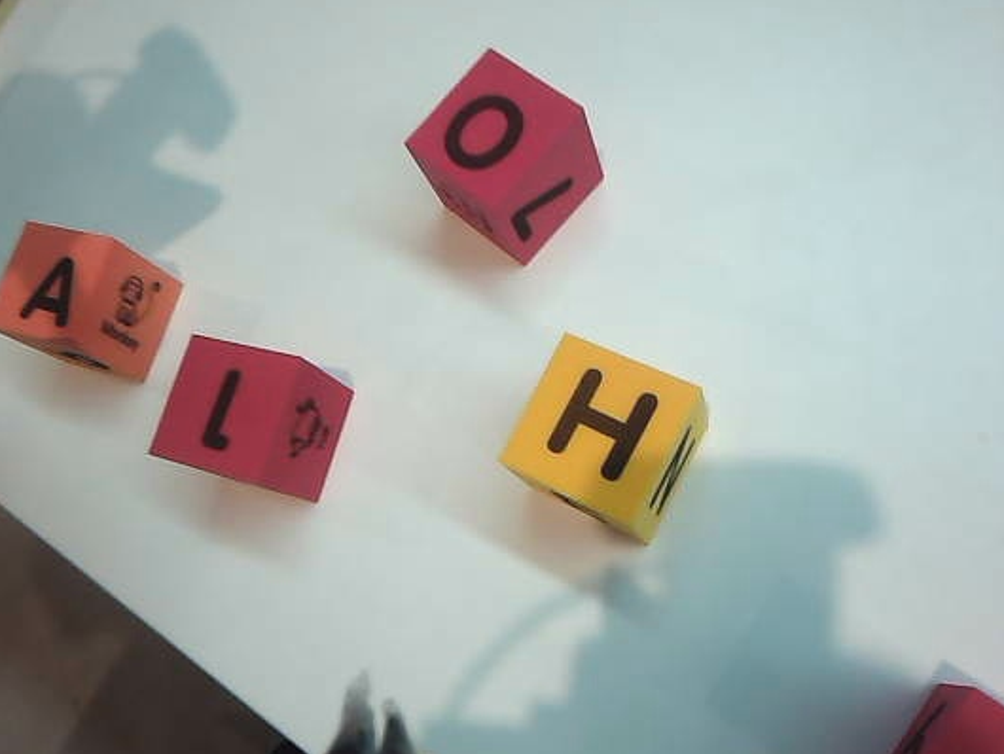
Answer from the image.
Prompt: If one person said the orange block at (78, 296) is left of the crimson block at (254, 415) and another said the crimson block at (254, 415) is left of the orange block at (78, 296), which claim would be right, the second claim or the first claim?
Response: the first claim

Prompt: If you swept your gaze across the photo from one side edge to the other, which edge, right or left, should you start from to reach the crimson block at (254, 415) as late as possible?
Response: right

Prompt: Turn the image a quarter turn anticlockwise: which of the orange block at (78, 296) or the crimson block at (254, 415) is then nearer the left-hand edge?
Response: the orange block

